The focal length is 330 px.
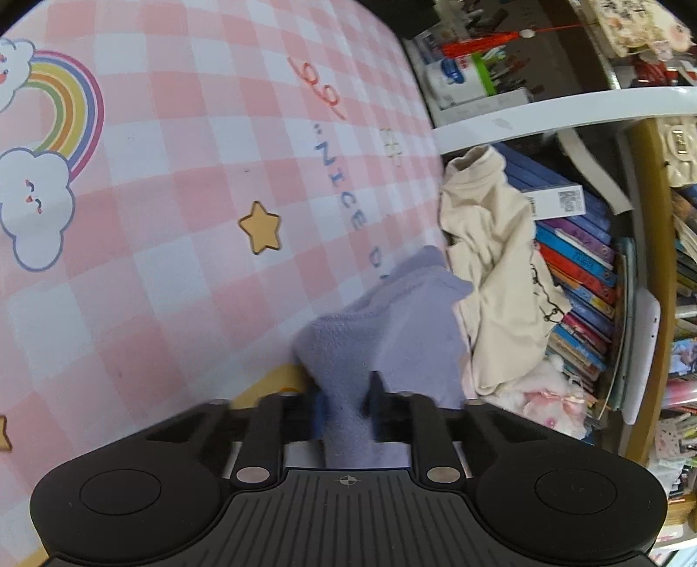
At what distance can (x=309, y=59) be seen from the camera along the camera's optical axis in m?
0.187

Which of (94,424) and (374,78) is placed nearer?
(94,424)

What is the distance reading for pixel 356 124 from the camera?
229mm

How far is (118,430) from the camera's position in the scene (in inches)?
3.26

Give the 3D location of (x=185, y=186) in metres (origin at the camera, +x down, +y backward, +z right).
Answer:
(-0.046, -0.114, -0.066)

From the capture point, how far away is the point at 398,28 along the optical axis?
0.343m

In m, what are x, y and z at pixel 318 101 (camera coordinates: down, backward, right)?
(-0.136, -0.191, -0.022)

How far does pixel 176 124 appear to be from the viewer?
0.357 feet

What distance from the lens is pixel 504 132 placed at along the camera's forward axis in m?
0.346

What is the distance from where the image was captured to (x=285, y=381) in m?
0.149

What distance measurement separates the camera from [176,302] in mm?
109

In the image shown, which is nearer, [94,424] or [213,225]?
[94,424]

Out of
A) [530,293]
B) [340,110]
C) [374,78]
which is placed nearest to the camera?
[340,110]

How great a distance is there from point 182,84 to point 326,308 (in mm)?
140

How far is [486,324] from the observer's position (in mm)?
397

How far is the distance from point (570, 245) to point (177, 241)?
51.6cm

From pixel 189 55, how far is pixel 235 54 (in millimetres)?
33

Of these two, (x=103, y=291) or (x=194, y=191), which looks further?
(x=194, y=191)

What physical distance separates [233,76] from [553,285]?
1.661ft

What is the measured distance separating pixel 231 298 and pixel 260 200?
0.051 m

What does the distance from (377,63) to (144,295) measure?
32.9cm

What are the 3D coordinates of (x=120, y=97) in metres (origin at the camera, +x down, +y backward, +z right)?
(-0.080, -0.085, -0.091)

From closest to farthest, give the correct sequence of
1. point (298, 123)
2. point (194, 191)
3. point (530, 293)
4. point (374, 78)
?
point (194, 191), point (298, 123), point (374, 78), point (530, 293)
